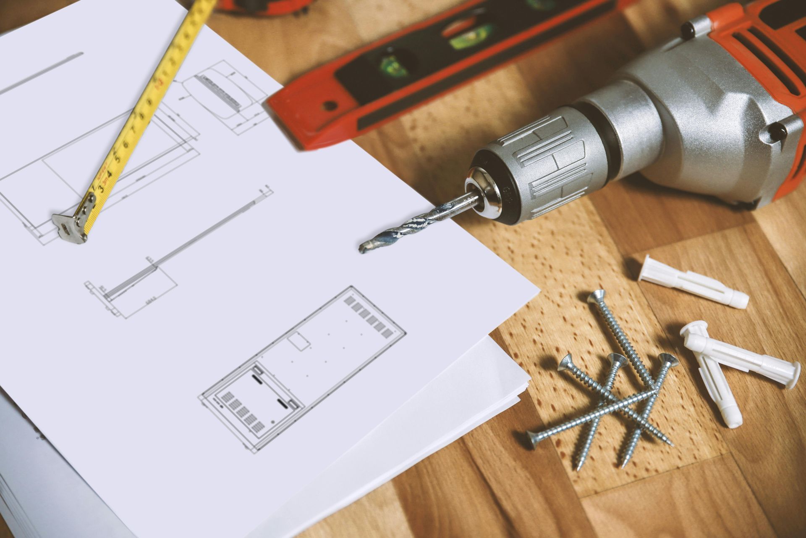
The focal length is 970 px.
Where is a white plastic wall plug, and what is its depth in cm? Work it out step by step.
Position in the image: (745, 359)
Opposite edges: (684, 339), (798, 377)
Span in the image = √((798 - 684)² + (377 - 339)²) = 120 px
True span ≈ 4.6 cm
Distance from the camera = focal length × true span / span in the image = 970 × 4.6 / 120 = 37.2 cm
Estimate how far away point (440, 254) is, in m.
0.38
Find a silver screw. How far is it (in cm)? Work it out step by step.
Position in the image: (591, 416)
Opposite edges: (529, 439), (654, 390)
Span in the image = √((654 - 529)² + (439 - 390)²) = 134 px
True span ≈ 5.0 cm
Distance from the camera = focal length × true span / span in the image = 970 × 5.0 / 134 = 36.2 cm
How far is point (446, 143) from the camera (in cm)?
43.2
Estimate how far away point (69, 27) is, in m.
0.43
